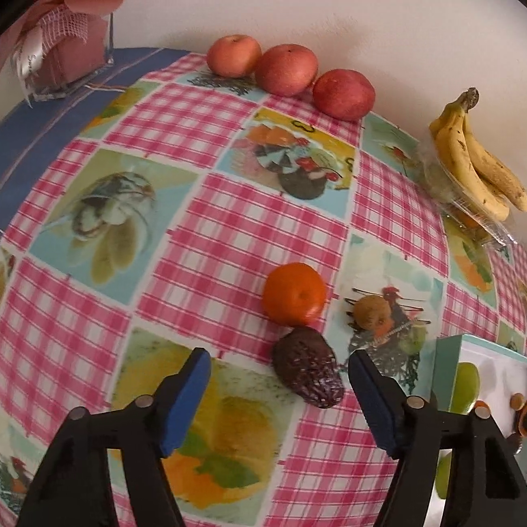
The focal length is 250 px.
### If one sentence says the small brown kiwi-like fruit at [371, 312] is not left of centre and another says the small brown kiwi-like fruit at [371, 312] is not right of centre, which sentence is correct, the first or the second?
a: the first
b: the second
a

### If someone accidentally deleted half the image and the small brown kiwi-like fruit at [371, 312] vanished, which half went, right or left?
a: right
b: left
a

